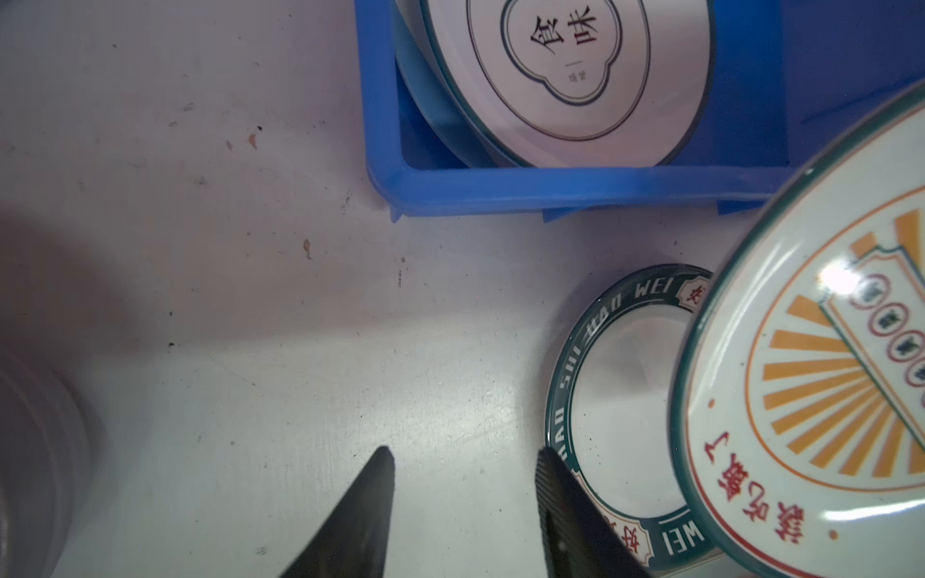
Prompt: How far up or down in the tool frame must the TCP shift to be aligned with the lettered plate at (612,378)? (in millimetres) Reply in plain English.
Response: Shift 78 mm down.

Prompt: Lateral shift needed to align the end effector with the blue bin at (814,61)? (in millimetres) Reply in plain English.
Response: It's 285 mm right.

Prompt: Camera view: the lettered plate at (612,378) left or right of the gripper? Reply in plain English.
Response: Right, judging by the image.

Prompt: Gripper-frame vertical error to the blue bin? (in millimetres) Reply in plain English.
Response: Approximately 121 mm up.

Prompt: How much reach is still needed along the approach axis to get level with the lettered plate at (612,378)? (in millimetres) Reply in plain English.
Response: 122 mm along the approach axis.

